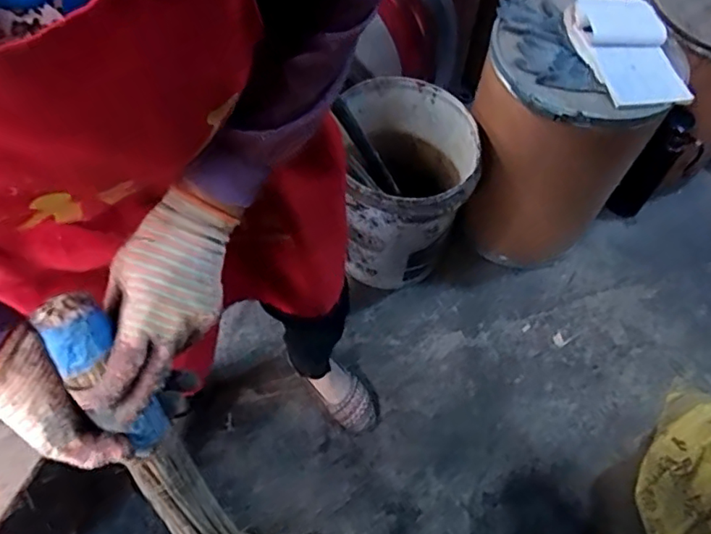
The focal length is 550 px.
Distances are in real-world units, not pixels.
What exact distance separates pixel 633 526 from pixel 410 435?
0.441 m

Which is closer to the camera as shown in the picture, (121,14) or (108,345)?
(121,14)

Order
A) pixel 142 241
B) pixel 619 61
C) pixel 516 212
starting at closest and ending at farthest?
1. pixel 142 241
2. pixel 619 61
3. pixel 516 212

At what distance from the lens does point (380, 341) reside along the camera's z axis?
3.935 ft

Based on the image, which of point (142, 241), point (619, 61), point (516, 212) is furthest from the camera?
point (516, 212)

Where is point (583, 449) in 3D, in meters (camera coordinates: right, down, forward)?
(0.456, 0.363, 1.103)

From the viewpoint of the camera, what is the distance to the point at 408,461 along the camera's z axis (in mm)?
1077

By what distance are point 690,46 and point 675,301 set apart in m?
0.570

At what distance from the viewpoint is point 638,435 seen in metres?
1.132

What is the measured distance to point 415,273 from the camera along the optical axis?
1.209 m

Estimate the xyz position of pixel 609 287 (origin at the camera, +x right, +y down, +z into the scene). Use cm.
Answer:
(62.7, 4.9, 135.0)

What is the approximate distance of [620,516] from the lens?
3.408ft

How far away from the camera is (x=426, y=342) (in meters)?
1.210

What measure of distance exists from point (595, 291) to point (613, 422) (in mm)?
334

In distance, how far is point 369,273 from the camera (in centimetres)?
121.0

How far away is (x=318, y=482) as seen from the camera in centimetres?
105.8

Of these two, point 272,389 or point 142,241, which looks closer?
point 142,241

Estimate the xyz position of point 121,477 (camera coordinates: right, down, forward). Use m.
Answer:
(-0.416, 0.372, 1.012)

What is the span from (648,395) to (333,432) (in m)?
0.672

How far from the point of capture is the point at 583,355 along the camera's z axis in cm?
120.4

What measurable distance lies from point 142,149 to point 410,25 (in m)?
0.986

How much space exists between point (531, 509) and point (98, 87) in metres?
1.070

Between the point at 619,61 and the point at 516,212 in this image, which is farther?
the point at 516,212
